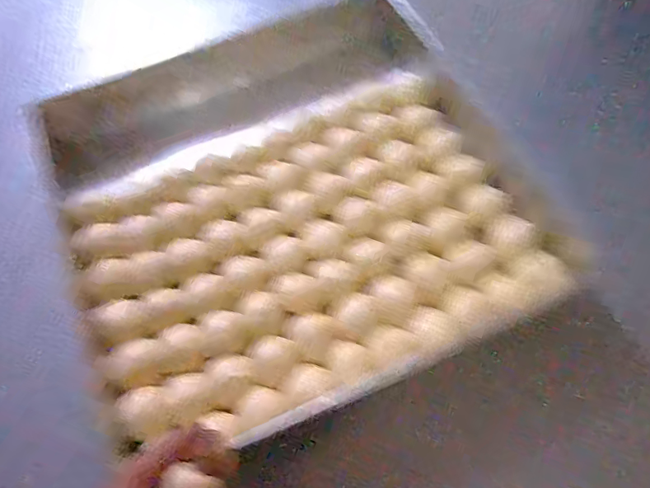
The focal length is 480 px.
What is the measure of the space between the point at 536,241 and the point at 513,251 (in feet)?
0.076

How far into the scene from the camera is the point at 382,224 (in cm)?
47.1

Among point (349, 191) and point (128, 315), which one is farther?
point (349, 191)

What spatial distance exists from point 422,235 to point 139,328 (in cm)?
27.4

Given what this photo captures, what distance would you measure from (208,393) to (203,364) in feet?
0.085

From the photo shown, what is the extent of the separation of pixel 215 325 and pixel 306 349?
8.5 cm

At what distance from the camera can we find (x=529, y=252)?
17.08 inches

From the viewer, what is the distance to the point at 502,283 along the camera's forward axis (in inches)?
16.63

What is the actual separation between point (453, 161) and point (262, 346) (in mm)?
268

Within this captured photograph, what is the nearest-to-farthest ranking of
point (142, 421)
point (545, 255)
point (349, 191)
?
point (142, 421), point (545, 255), point (349, 191)

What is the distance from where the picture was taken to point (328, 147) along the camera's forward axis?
504mm

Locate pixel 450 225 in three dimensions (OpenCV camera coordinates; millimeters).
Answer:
(121, -18, 467)

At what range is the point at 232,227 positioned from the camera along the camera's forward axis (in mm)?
477

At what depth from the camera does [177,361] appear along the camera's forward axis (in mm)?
412

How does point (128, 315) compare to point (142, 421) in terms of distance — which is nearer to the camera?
point (142, 421)

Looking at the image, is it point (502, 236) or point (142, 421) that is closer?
point (142, 421)

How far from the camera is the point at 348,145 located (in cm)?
50.7

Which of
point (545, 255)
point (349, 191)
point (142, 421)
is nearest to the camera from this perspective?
point (142, 421)

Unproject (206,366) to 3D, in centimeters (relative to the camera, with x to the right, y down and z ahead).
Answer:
(-10.2, 10.5, 41.2)

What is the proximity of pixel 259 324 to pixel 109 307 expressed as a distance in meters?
0.137

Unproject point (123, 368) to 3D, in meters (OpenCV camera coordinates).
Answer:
(-0.174, 0.107, 0.415)

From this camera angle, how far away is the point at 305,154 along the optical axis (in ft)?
1.634

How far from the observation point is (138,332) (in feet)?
1.413
